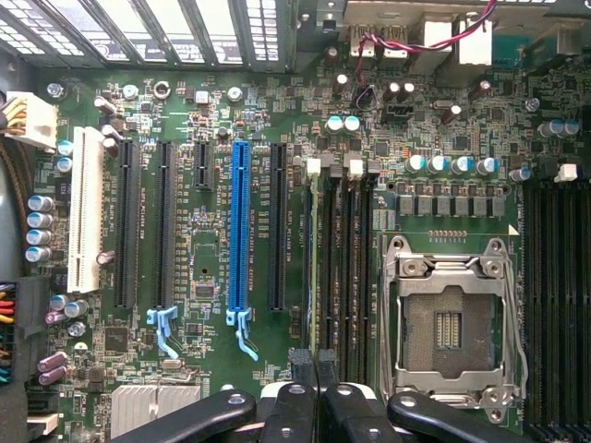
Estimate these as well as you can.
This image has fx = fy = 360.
dist the ram at [314, 268] to the processor socket at [450, 318]? Answer in cm. Reply in plain English. Answer: 8.2 cm or so.
Estimate depth: the point at [203, 302]. Answer in cm. Reply in plain English. Answer: The point at [203, 302] sits about 20.1 cm away.
quick q: the processor socket at [450, 318] under 30 cm from the cam? Answer: yes
what's the real distance the point at [311, 42] to the point at [475, 369]
Answer in cm. Reply in plain English. Answer: Roughly 20.3 cm in a straight line.
How much distance separates the camera from the ram at [314, 268]? Answer in cm. Reply in plain English. Answer: Somewhere near 19.7 cm.
